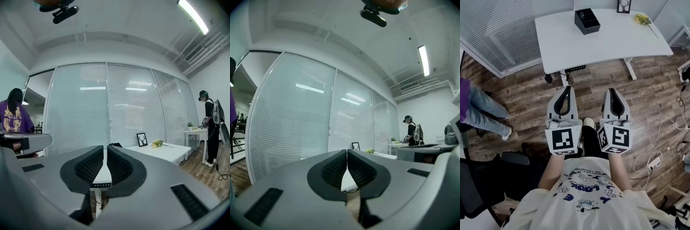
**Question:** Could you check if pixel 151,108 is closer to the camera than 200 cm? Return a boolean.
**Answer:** true

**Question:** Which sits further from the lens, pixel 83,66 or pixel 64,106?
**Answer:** pixel 83,66

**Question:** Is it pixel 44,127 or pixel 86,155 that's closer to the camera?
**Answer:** pixel 86,155

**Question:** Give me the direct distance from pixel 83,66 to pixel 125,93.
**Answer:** 107.4 cm

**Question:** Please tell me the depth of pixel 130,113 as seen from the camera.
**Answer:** 115.4 cm

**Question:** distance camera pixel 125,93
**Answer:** 120.4 cm

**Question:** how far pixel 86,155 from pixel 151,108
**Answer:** 140.6 cm

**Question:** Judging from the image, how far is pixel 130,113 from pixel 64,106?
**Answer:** 113.6 cm

